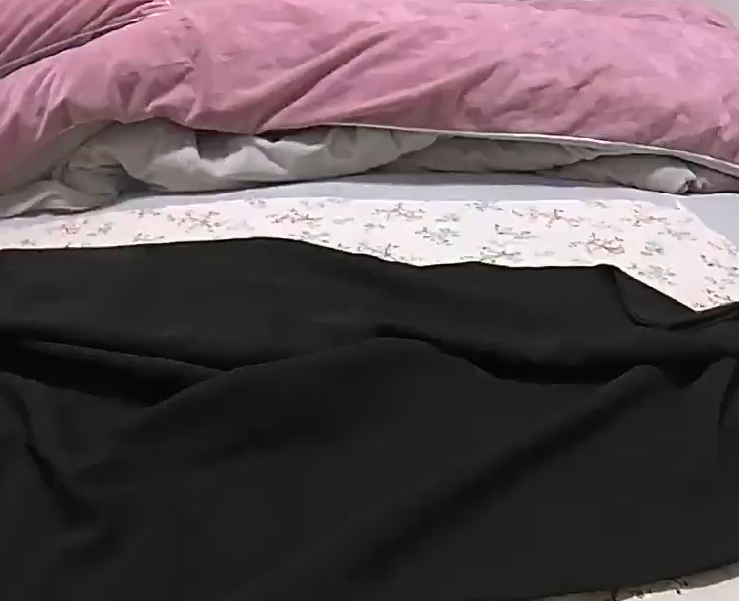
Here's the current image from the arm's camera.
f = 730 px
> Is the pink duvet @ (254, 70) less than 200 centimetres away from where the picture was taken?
Yes
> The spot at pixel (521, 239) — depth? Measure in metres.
Around 0.694 metres
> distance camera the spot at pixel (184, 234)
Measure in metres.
Around 0.712 metres
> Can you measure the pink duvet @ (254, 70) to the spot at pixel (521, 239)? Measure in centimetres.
Around 38.8 centimetres
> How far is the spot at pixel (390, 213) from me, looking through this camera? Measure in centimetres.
Around 75.4 centimetres
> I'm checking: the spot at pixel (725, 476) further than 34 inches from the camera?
No
